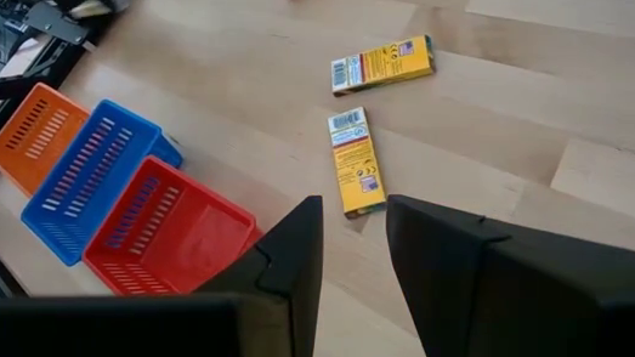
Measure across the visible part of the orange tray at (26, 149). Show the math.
Physical size: about 11.3 cm
Opposite edges: (6, 176), (63, 98)
Size in pixels = sqrt((63 - 6)^2 + (176 - 98)^2) = 97 px
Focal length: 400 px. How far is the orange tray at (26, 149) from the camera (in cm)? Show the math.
Distance from the camera = focal length * physical size / size in pixels = 400 * 11.3 / 97 = 46.6 cm
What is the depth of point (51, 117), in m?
0.519
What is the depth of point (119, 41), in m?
0.583
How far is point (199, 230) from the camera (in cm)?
38.4
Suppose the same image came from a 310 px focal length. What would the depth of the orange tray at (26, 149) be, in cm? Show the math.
Distance from the camera = focal length * physical size / size in pixels = 310 * 11.3 / 97 = 36.1 cm
